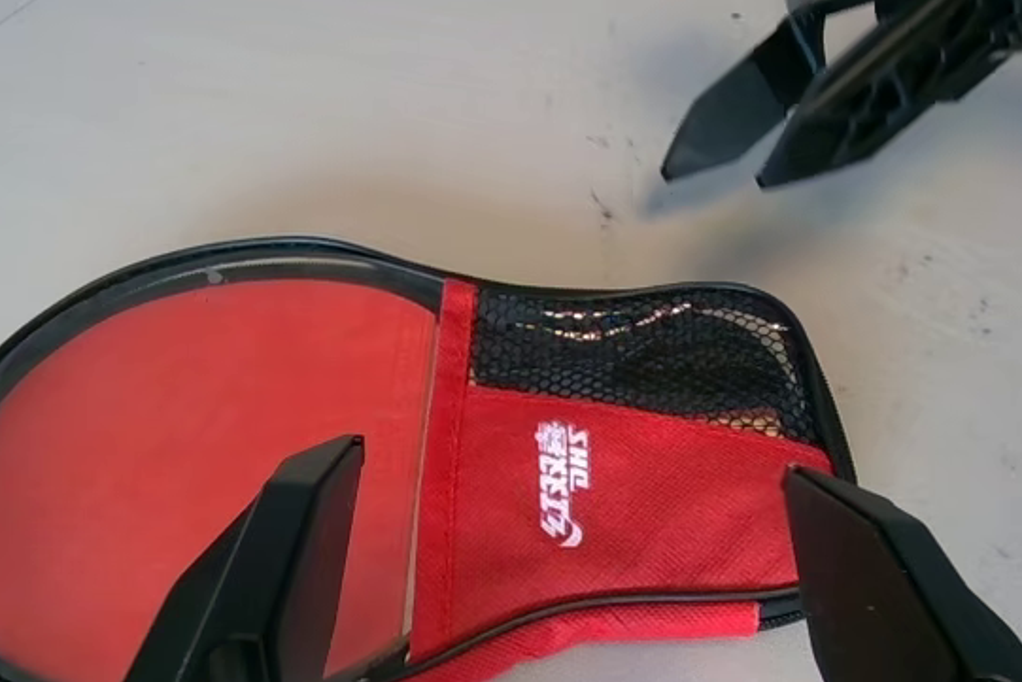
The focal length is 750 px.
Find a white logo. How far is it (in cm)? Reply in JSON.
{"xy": [560, 484], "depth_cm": 21.4}
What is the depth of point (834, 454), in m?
0.214
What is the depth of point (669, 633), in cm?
20.0
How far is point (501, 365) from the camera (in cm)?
24.1
